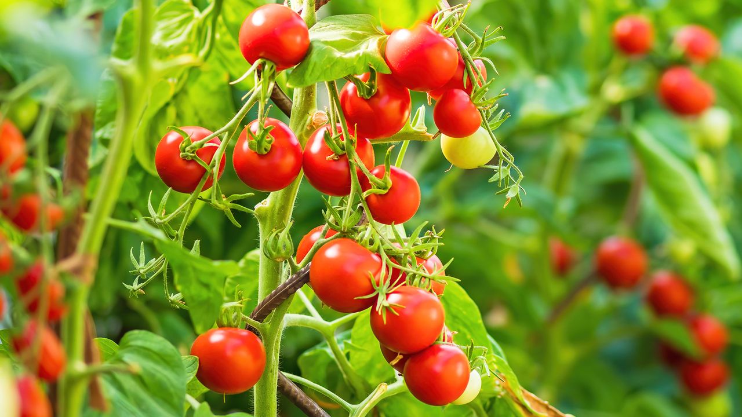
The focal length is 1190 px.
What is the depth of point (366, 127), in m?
0.628
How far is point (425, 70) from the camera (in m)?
0.604
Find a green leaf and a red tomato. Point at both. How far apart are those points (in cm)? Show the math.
Green leaf: pixel (341, 50), depth ≈ 60.9 cm
Red tomato: pixel (228, 359), depth ≈ 62.2 cm
Gap across the image ≈ 17.0 cm
Depth gap = 62.2 - 60.9 = 1.3 cm
Straight-line distance = √(gap across the image² + depth gap²) = √(17.0² + 1.3²) = 17.0 cm
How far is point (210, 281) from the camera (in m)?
0.655
